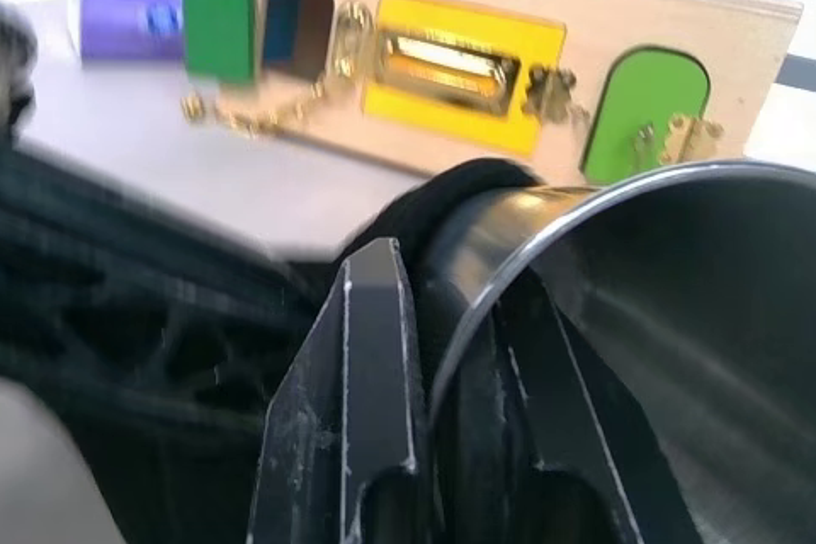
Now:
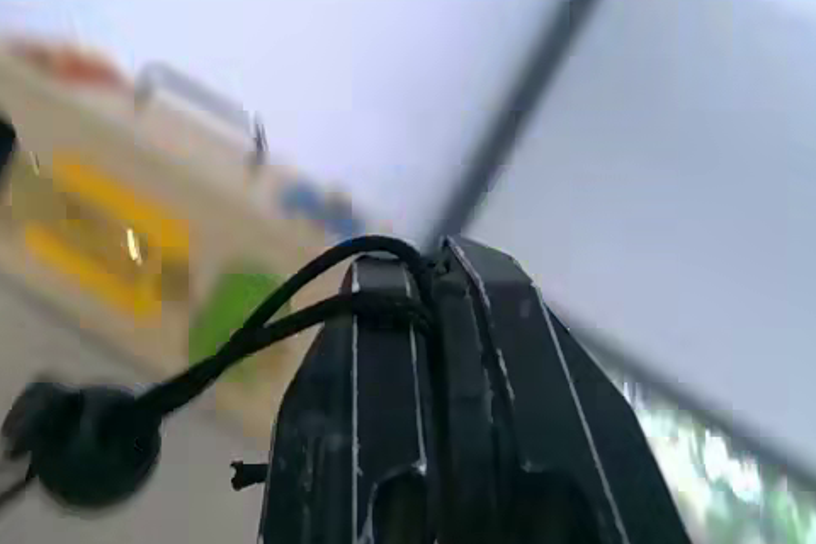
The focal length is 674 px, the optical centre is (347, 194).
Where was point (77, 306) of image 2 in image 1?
[438, 159]
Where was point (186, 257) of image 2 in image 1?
[559, 66]
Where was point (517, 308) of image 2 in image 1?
on the gripper
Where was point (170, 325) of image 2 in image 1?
[556, 147]
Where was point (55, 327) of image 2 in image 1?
hidden
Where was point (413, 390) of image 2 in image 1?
on the gripper
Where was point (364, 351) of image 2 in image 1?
on the gripper
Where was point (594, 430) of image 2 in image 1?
on the gripper
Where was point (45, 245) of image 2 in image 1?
[388, 103]
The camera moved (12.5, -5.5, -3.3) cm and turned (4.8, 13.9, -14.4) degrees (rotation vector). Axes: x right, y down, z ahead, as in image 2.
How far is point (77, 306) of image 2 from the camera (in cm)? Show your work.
In image 1: (438, 159)
Lens distortion: small
With the camera's turn undone = (438, 159) rotated by (-4.8, -13.9, 14.4) degrees = (274, 218)
Parallax in x = 274 − 77 = 197 px
Pixels from centre = 274 − 347 = -73 px
Depth = (focal length × move right − pixels from centre × move ahead) / parallax = (674 × 12.5 − (-73) × (-3.3)) / 197 = (8425 − 240.9) / 197 = 8184.1 / 197 = 41.5 cm
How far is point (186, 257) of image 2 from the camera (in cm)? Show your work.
In image 1: (559, 66)
Lens distortion: small
With the camera's turn undone = (559, 66) rotated by (-4.8, -13.9, 14.4) degrees = (406, 162)
Parallax in x = 406 − 186 = 220 px
Pixels from centre = 406 − 347 = 59 px
Depth = (focal length × move right − pixels from centre × move ahead) / parallax = (674 × 12.5 − 59 × (-3.3)) / 220 = (8425 − (-194.7)) / 220 = 8619.7 / 220 = 39.2 cm
